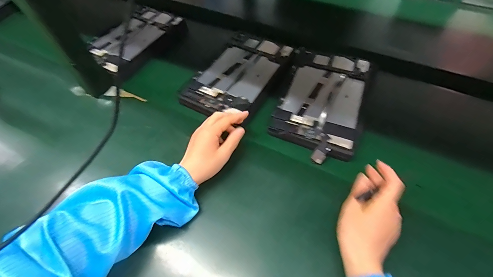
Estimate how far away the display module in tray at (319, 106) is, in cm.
50.1
